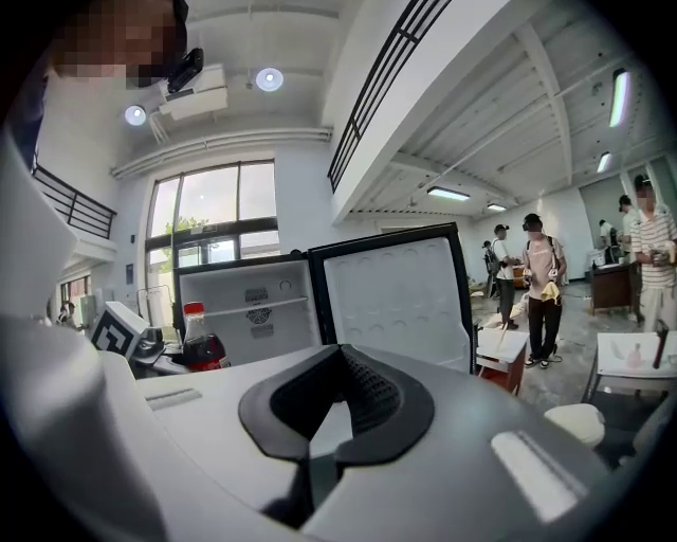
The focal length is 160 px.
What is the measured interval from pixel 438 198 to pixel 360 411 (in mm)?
4108

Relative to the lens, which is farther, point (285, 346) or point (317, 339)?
point (285, 346)

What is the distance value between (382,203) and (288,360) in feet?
12.18

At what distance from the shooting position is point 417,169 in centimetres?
186.8

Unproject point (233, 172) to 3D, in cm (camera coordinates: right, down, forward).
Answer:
(-271.8, -241.9, 319.9)

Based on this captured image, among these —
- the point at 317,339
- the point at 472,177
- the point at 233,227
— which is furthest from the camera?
the point at 233,227

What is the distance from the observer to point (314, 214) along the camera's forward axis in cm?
340.0

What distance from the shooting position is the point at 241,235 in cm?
317.8

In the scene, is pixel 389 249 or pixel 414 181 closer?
pixel 389 249

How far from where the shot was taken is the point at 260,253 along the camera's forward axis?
3267 millimetres

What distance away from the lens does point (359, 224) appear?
3.67 m

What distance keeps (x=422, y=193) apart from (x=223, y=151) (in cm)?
473.5

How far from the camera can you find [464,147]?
5.174ft

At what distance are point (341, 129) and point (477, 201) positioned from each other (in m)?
3.69

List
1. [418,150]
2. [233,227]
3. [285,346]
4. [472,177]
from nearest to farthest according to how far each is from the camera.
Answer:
1. [285,346]
2. [418,150]
3. [472,177]
4. [233,227]

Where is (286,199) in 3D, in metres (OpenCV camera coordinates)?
(-1.226, -1.524, 3.277)

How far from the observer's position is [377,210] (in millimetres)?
3694

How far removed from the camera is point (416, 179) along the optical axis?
2.39 meters

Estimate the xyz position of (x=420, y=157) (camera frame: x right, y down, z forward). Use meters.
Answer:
(1.121, -1.574, 1.857)

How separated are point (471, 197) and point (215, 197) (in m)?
6.03

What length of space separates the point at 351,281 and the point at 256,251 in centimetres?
342.3

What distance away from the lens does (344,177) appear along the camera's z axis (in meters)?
2.51

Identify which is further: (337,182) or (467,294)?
(337,182)
